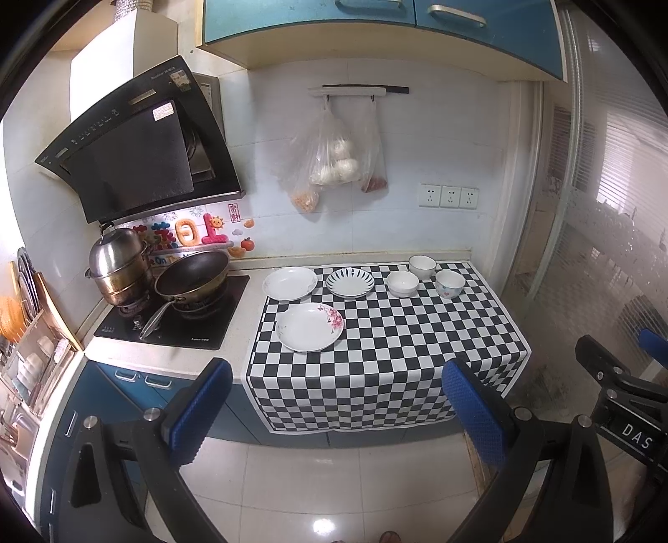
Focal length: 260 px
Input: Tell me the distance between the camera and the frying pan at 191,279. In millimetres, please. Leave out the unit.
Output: 901
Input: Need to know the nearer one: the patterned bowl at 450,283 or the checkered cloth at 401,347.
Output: checkered cloth
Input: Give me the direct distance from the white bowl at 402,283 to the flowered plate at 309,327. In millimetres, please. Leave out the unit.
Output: 382
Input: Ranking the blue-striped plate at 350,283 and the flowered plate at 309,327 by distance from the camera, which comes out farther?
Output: blue-striped plate
